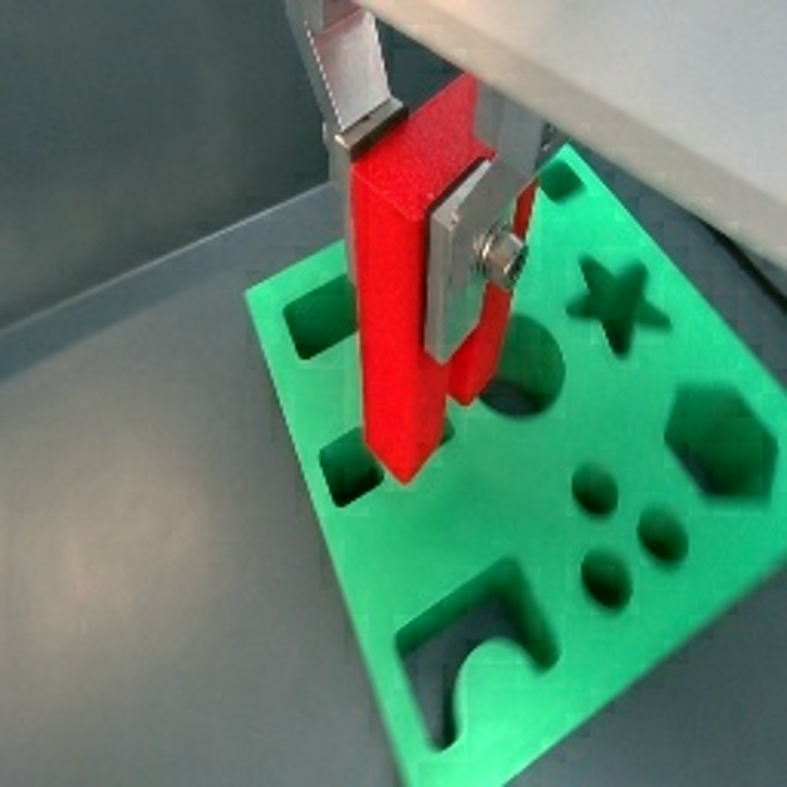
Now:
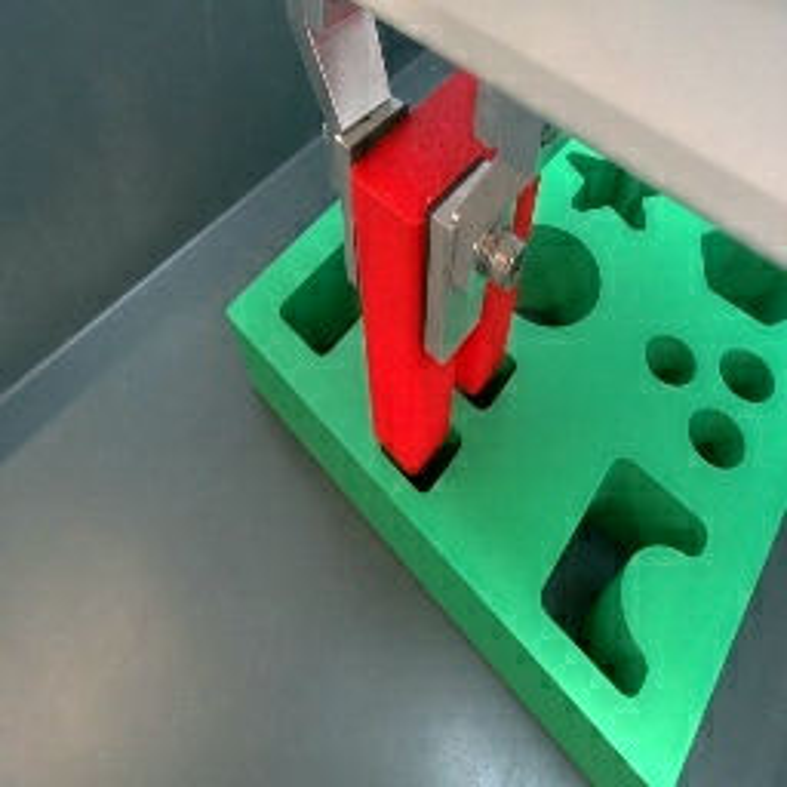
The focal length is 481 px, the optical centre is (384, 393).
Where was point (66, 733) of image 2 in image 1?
[68, 561]
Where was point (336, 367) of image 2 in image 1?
[310, 376]
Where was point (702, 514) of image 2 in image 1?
[562, 638]
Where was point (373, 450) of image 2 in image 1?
[313, 456]
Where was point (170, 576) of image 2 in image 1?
[164, 483]
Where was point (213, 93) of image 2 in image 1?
[295, 102]
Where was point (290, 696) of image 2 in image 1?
[218, 615]
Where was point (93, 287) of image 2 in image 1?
[174, 233]
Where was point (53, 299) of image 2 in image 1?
[142, 234]
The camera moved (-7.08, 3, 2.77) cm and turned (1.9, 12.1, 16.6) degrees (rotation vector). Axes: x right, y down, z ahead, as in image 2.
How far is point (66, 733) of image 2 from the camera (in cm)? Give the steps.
In image 1: (68, 561)
Lens distortion: small, but non-square pixels can throw off triangulation
Depth by eye ≈ 20.6 cm
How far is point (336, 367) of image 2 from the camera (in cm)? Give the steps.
In image 1: (310, 376)
Lens distortion: small
Without the rotation = (310, 376) rotated by (-1.9, -12.1, -16.6) degrees = (203, 430)
Disparity in x = 203 − 336 = -133 px
Pixels from centre = 203 − 384 = -181 px
Depth = (focal length × move right − pixels from centre × move ahead) ÷ disparity = (481 × (-7.08) − (-181) × 2.77) ÷ (-133) = (-3405.48 − (-501.37)) ÷ (-133) = -2904.11 ÷ (-133) = 21.8 cm
